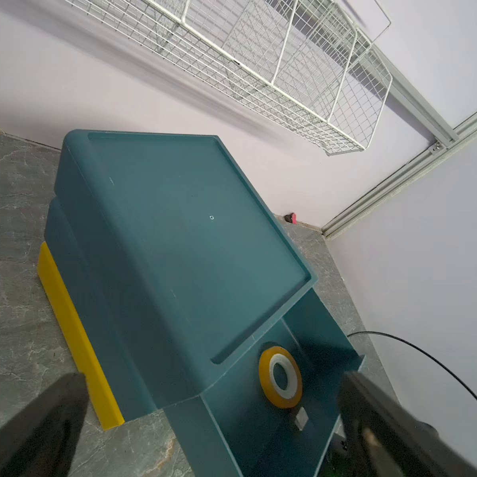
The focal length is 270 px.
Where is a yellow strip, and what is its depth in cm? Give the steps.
Location: (102, 398)
Endpoints: (39, 252), (114, 426)
Size in pixels = sqrt((114 - 39)^2 + (426 - 252)^2) = 189 px
Physical size: about 19.7 cm
Distance = focal length * physical size / size in pixels = 270 * 19.7 / 189 = 28.1 cm
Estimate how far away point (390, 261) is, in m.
0.760
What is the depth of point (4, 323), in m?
0.307
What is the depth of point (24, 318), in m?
0.320
